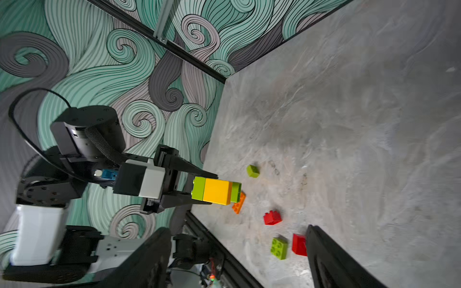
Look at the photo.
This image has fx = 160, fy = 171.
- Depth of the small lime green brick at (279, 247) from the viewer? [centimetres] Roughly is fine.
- 37 centimetres
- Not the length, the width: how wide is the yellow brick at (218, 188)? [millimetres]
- 41 millimetres
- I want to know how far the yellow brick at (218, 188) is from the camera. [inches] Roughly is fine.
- 10 inches
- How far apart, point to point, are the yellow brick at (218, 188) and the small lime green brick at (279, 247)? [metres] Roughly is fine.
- 0.24 metres
